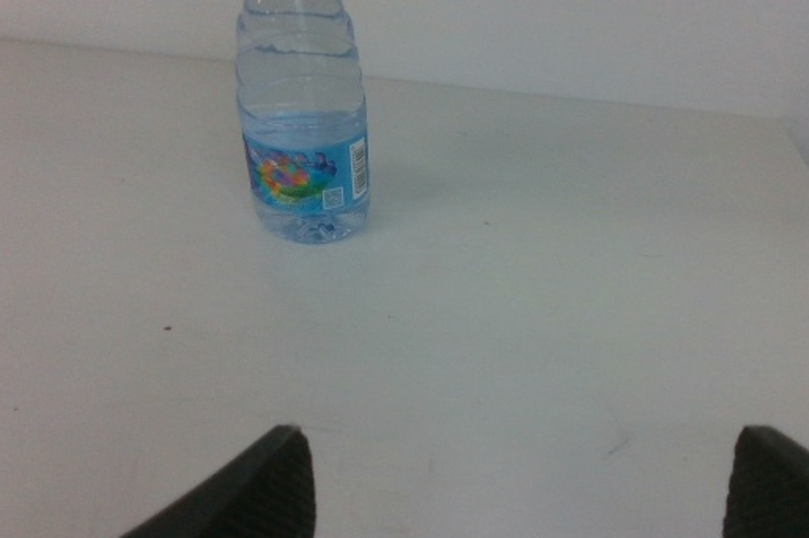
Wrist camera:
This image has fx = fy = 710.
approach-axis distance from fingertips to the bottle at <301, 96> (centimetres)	27
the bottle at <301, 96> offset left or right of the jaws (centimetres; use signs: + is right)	-10
